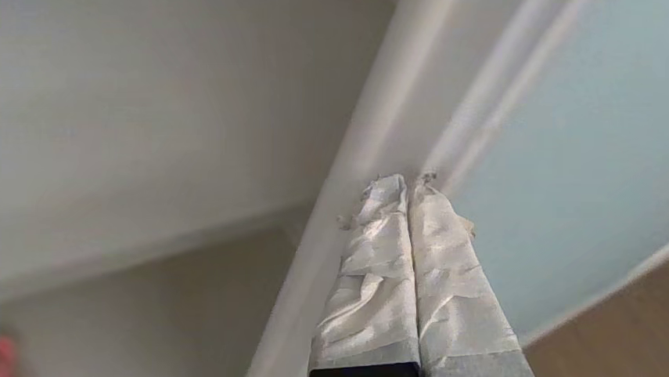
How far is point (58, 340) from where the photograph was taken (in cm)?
67.9

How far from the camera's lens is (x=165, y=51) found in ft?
1.385

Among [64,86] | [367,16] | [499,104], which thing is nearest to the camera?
[499,104]

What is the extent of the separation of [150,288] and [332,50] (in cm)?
45.3

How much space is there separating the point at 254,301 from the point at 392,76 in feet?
2.279

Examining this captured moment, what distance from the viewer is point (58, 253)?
0.270 m

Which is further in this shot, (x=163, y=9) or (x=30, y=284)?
(x=163, y=9)

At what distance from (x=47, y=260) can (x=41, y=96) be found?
136 mm

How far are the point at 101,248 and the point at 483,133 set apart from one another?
218mm

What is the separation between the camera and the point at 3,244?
10.45 inches

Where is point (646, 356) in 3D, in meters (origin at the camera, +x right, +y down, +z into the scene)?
(0.706, 0.378, 1.103)

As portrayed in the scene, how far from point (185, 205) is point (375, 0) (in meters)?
0.386

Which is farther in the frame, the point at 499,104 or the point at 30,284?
the point at 30,284

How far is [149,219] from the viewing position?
30.1 cm

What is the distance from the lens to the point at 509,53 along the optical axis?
0.427ft

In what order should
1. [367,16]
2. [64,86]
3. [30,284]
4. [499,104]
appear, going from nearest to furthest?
[499,104] < [30,284] < [64,86] < [367,16]

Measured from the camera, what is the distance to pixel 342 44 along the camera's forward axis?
0.505 m

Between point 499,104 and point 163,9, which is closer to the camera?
point 499,104

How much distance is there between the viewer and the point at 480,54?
13.0cm

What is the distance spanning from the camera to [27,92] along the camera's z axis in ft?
1.140

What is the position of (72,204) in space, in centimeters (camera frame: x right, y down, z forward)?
(-14.9, 1.0, 29.4)

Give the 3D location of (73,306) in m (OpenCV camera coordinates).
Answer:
(-0.362, 0.163, 0.707)

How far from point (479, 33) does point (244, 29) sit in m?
0.385
